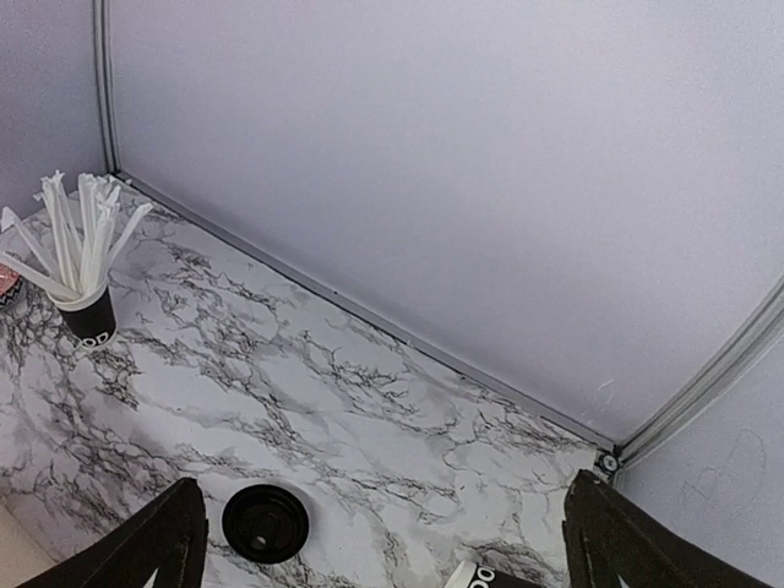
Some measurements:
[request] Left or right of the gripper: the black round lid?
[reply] Left!
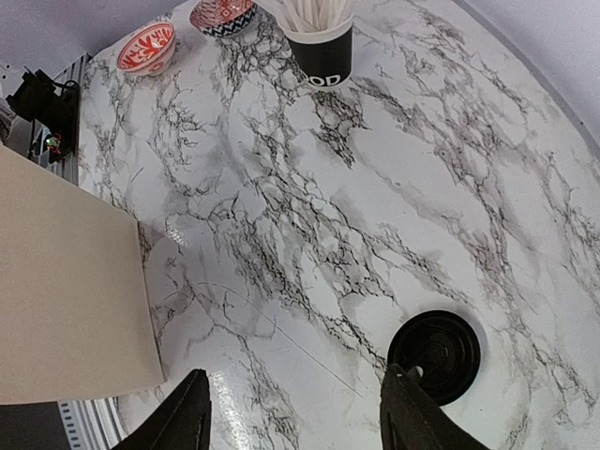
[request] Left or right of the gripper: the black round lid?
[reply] Right!
